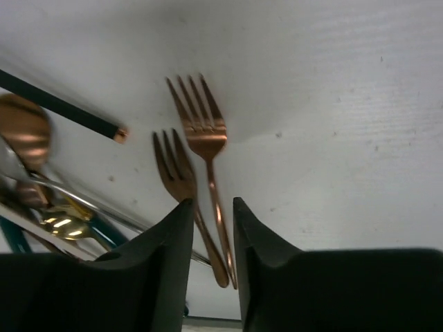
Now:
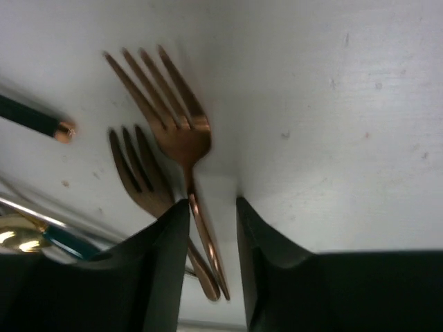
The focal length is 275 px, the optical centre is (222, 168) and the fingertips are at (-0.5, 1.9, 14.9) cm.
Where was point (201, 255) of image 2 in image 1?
[214, 243]
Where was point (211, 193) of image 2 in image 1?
[225, 181]
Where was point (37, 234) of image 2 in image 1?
[83, 222]
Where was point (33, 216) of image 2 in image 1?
[83, 206]
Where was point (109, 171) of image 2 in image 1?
[148, 166]
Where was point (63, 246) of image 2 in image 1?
[101, 234]
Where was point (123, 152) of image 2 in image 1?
[162, 149]
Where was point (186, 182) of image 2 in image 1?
[207, 172]
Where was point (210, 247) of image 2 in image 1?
[223, 234]
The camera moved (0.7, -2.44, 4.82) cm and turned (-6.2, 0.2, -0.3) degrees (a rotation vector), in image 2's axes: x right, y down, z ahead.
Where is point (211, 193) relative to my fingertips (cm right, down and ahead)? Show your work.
Same point in image 1: (225, 181)
Lens distortion: small
Corrected for the turn = (225, 181) rotated by (6.2, -0.2, 0.3) degrees = (224, 151)
Parallax in y = 151 − 193 = -42 px
Pixels from centre = 151 − 168 = -17 px
Depth = (focal length × move down − pixels from centre × move ahead) / parallax = (275 × (-2.44) − (-17) × 4.82) / (-42) = (-671 − (-81.94)) / (-42) = -589.06 / (-42) = 14.0 cm
Right of the camera = (x − centre x) × depth / focal length = (211 − 222) × 14.0 / 275 = -0.6 cm
Down from the camera = (y − centre y) × depth / focal length = (193 − 168) × 14.0 / 275 = 1.3 cm
Offset = (right, down, depth) − fingertips = (-0.6, 1.3, 14.0) − (-0.5, 1.9, 14.9) = (-0.1, -0.6, -0.9) cm
Is that point where the fingertips would close? maybe
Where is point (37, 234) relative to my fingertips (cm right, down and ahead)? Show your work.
Same point in image 1: (83, 222)
Lens distortion: small
Corrected for the turn = (83, 222) rotated by (6.2, -0.2, 0.3) degrees = (84, 191)
Parallax in x = 84 − 37 = 47 px
Pixels from centre = 84 − 222 = -138 px
Depth = (focal length × move right − pixels from centre × move ahead) / parallax = (275 × 0.7 − (-138) × 4.82) / 47 = (192.5 − (-665.16)) / 47 = 857.66 / 47 = 18.2 cm
Right of the camera ≈ -12.5 cm
Down from the camera ≈ 4.5 cm
Offset = (right, down, depth) − fingertips = (-12.5, 4.5, 18.2) − (-0.5, 1.9, 14.9) = (-12.0, 2.6, 3.3) cm
Is that point where the fingertips would close? no
